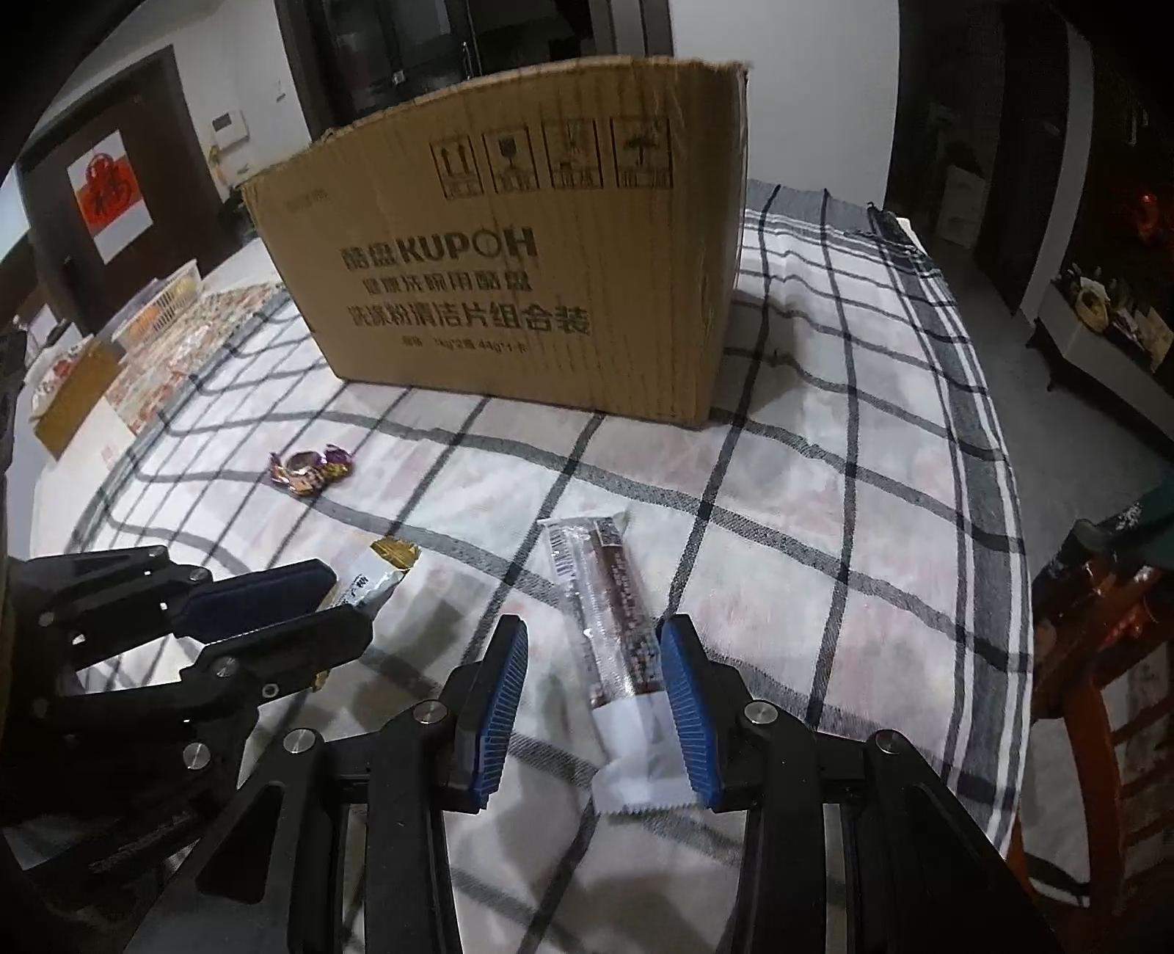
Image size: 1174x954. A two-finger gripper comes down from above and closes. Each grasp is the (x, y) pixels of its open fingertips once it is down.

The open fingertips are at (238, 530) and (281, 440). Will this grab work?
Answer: No

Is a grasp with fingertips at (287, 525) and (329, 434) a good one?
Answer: Yes

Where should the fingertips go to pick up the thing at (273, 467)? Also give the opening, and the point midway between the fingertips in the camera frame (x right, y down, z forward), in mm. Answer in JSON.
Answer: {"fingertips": [[283, 528], [327, 432]], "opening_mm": 64, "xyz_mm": [-153, -15, 205]}

